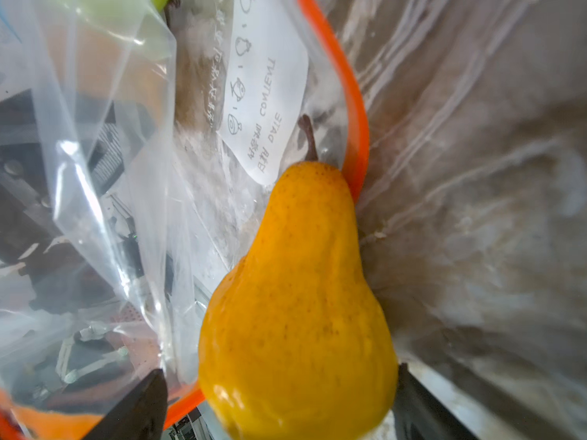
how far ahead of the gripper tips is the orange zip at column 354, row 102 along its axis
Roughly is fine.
About 3 centimeters, forward only.
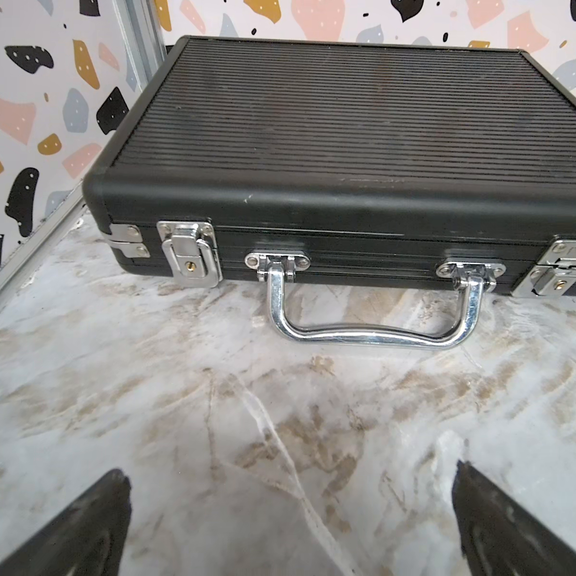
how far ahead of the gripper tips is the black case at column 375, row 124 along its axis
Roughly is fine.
About 15 centimeters, forward only.
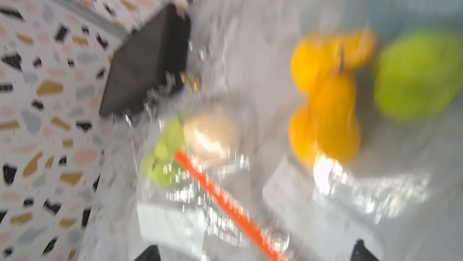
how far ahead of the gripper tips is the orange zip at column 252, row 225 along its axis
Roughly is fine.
About 13 centimeters, forward only.
